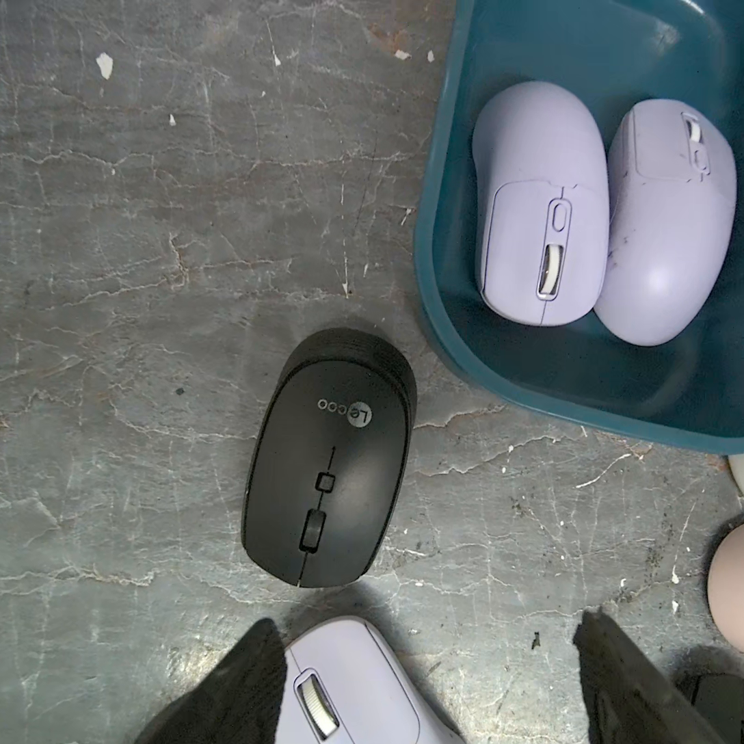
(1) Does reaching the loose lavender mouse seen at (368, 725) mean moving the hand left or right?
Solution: My answer: left.
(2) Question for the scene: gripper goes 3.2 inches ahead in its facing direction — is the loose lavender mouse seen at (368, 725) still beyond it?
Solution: Nope.
